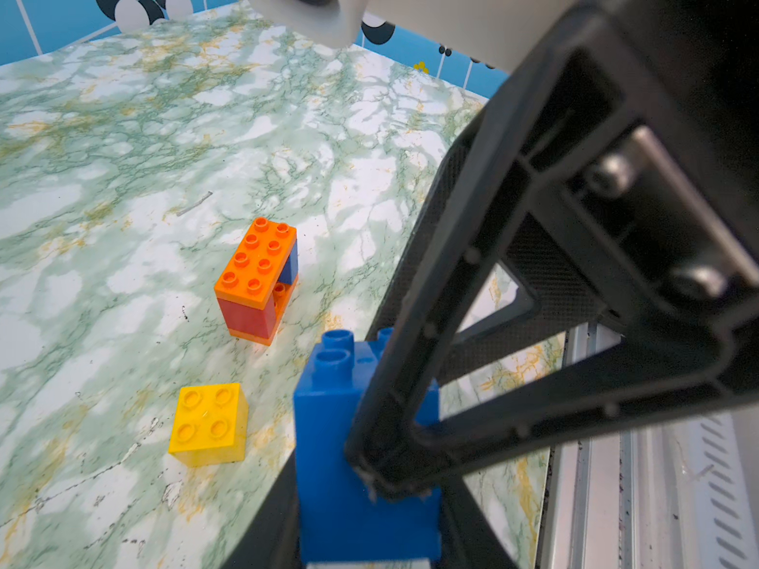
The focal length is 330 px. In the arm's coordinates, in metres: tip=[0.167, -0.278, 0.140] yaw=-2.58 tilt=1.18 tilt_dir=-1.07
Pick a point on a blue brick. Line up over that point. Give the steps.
Blue brick: at (335, 453)
Going straight down, the gripper lands at: (362, 457)
Gap right in the picture ≈ -0.010 m
Gap up in the picture ≈ -0.004 m
Picture right, in the arm's axes = (cos(yaw), sin(yaw)) = (cos(-2.58), sin(-2.58)) = (-0.846, -0.533)
Picture up, in the arm's axes = (-sin(yaw), cos(yaw)) = (0.533, -0.846)
Move = gap right × picture right + gap up × picture up = -0.010 × (-0.846, -0.533) + (-0.004) × (0.533, -0.846) = (0.006, 0.009) m
Target = tip + move = (0.167, -0.278) + (0.006, 0.009) = (0.173, -0.269) m
Distance to move = √(0.006² + 0.009²) = 0.011 m
Already lined up (within 0.02 m)? 0.011 < 0.02, so yes
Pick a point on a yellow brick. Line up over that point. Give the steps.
Yellow brick: at (210, 423)
Going straight down, the gripper lands at: (362, 457)
Gap right in the picture ≈ -0.072 m
Gap up in the picture ≈ 0.034 m
Picture right, in the arm's axes = (cos(yaw), sin(yaw)) = (cos(-2.58), sin(-2.58)) = (-0.846, -0.533)
Picture up, in the arm's axes = (-sin(yaw), cos(yaw)) = (0.533, -0.846)
Move = gap right × picture right + gap up × picture up = -0.072 × (-0.846, -0.533) + 0.034 × (0.533, -0.846) = (0.079, 0.010) m
Target = tip + move = (0.167, -0.278) + (0.079, 0.010) = (0.246, -0.268) m
Distance to move = √(0.079² + 0.010²) = 0.080 m
Already lined up (within 0.02 m)? 0.080 ≥ 0.02, so no
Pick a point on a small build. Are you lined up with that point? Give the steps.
Small build: at (257, 282)
Going straight down, the gripper lands at: (362, 457)
Gap right in the picture ≈ -0.058 m
Gap up in the picture ≈ 0.109 m
Picture right, in the arm's axes = (cos(yaw), sin(yaw)) = (cos(-2.58), sin(-2.58)) = (-0.846, -0.533)
Picture up, in the arm's axes = (-sin(yaw), cos(yaw)) = (0.533, -0.846)
Move = gap right × picture right + gap up × picture up = -0.058 × (-0.846, -0.533) + 0.109 × (0.533, -0.846) = (0.107, -0.061) m
Target = tip + move = (0.167, -0.278) + (0.107, -0.061) = (0.274, -0.339) m
Distance to move = √(0.107² + (-0.061)²) = 0.123 m
Lined up (within 0.02 m)? 0.123 ≥ 0.02, so no
